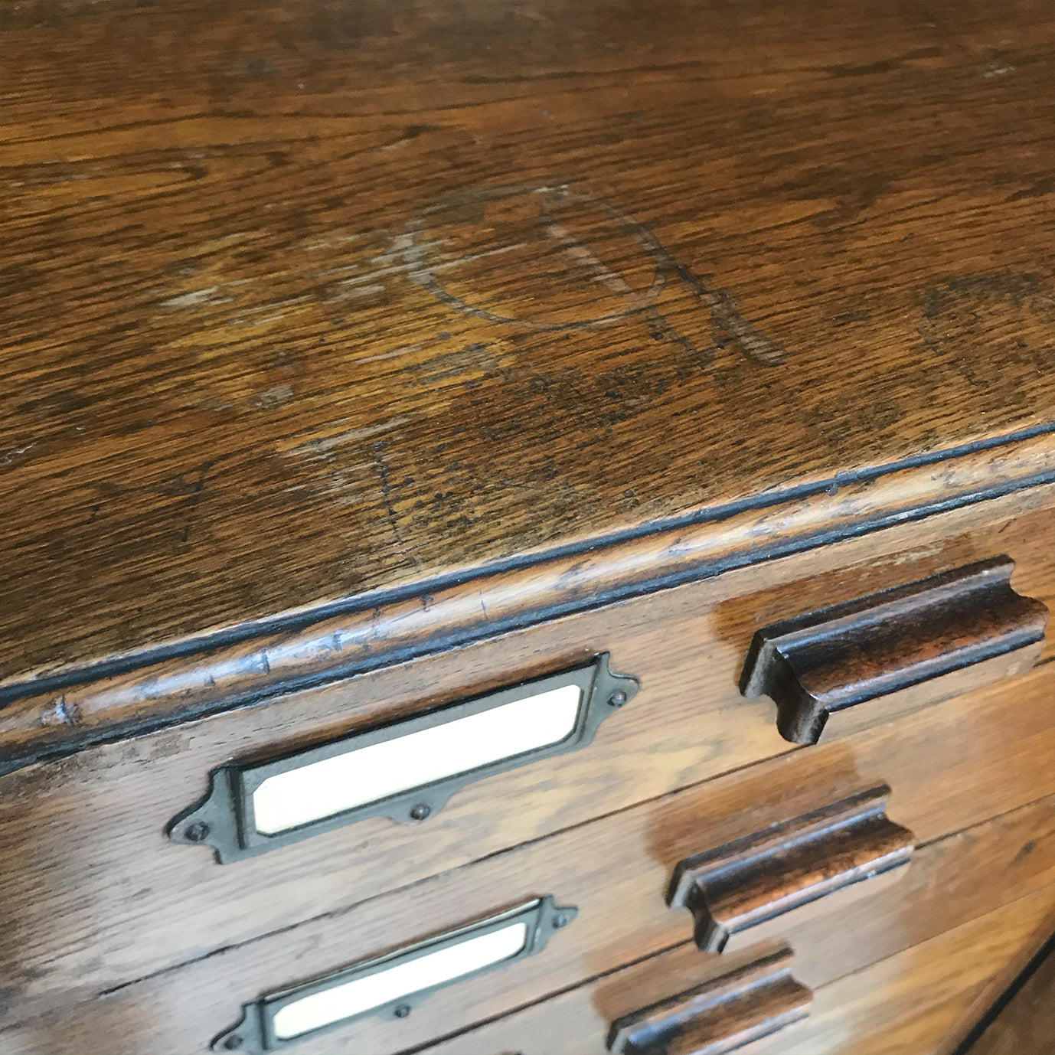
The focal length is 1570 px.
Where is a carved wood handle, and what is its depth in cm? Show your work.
Location: (895, 645)
Edge pixels: (741, 689), (1043, 605)
Apparent size = √((1043 - 741)² + (689 - 605)²) = 313 px
Actual size ≈ 6.1 cm
Distance = focal length · actual size / apparent size = 1570 · 6.1 / 313 = 30.6 cm
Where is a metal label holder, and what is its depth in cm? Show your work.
Location: (410, 804)
Edge pixels: (170, 836), (635, 687)
Apparent size = √((635 - 170)² + (836 - 687)²) = 488 px
Actual size ≈ 8.6 cm
Distance = focal length · actual size / apparent size = 1570 · 8.6 / 488 = 27.7 cm
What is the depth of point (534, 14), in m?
0.384
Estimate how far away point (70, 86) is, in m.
0.343
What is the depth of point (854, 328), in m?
0.301
